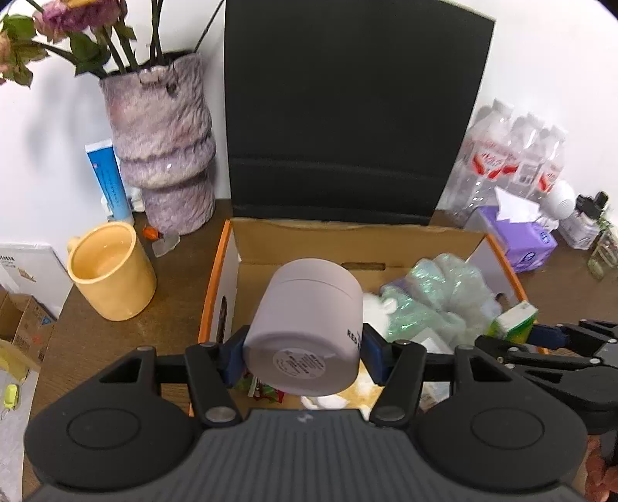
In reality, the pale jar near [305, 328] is five centimetres wide.
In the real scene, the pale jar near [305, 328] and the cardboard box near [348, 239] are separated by twenty-three centimetres, point to point.
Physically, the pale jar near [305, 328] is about seven centimetres in length.
